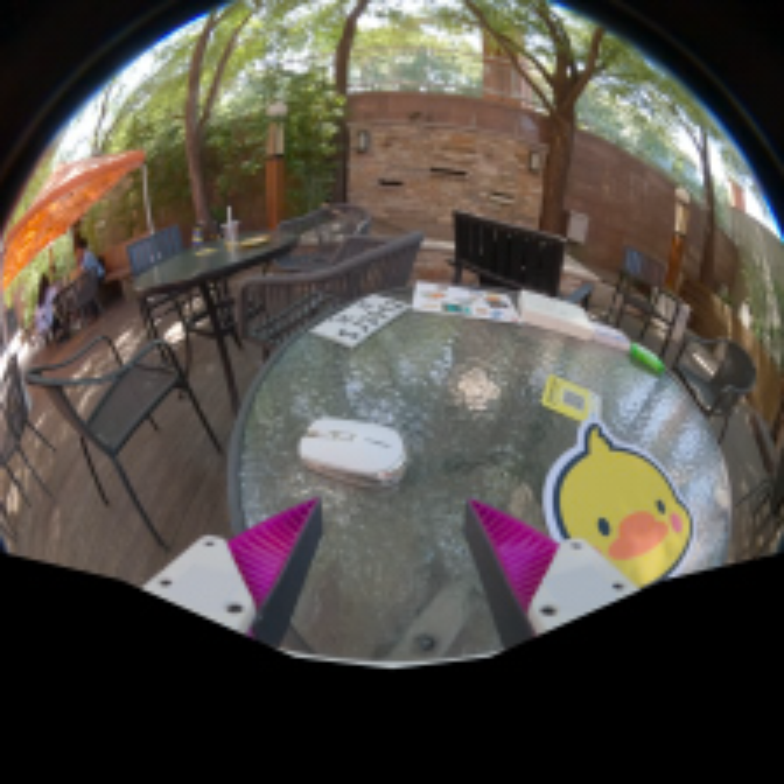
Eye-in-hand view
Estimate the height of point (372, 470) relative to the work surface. around 1.8 cm
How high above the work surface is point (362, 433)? around 2.4 cm
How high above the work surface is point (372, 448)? around 2.3 cm
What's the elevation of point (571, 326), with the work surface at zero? around 1.6 cm
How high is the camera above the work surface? around 23.4 cm
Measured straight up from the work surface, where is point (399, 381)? around 0.0 cm
